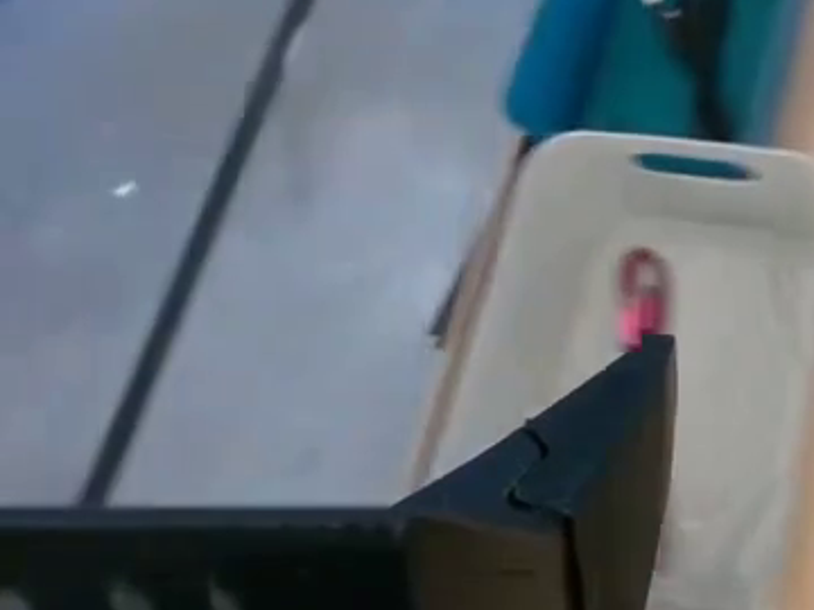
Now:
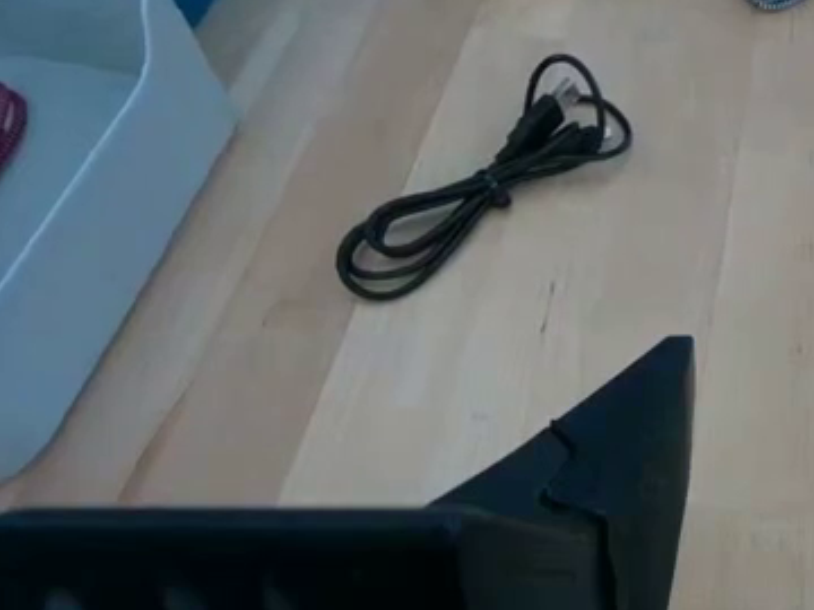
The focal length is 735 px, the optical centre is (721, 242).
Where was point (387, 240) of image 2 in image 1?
out of view
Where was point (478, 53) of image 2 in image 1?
out of view
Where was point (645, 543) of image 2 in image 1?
on the gripper
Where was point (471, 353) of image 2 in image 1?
out of view
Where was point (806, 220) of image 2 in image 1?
out of view
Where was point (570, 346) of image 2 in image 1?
out of view
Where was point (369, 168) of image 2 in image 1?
out of view
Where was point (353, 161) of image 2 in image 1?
out of view
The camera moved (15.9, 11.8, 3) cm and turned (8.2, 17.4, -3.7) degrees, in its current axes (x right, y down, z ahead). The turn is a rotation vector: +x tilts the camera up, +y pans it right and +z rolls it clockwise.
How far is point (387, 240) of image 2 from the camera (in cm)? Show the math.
Match in image 1: out of view, so can't triangulate
Depth ≈ 30.1 cm
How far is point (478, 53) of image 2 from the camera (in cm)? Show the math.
Match in image 1: out of view, so can't triangulate
Depth ≈ 35.4 cm
